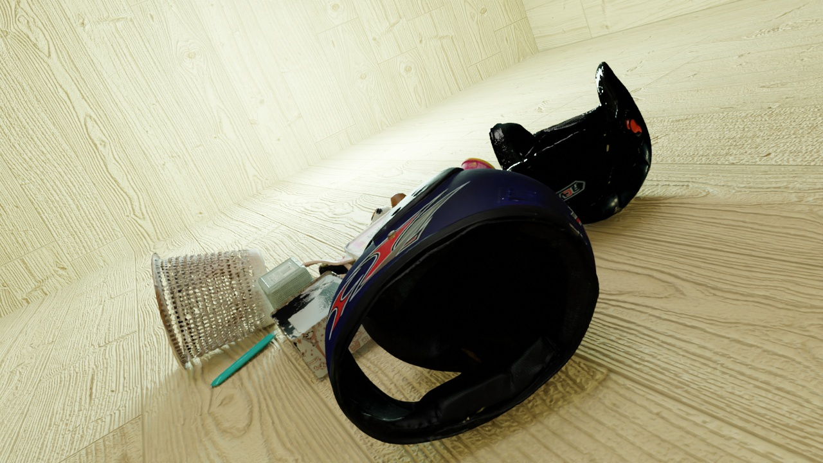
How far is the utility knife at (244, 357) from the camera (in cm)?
103.6
